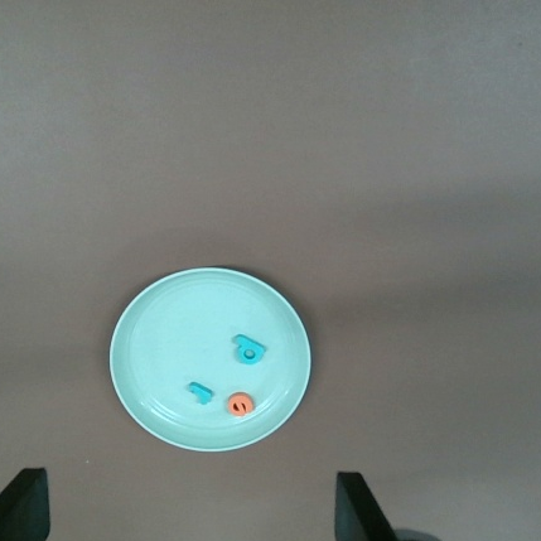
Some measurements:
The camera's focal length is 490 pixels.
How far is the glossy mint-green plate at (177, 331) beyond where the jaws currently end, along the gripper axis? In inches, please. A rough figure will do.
about 13 in
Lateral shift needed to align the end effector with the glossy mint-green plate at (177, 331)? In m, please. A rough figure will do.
0.04 m to the left
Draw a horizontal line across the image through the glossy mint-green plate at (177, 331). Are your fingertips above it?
no
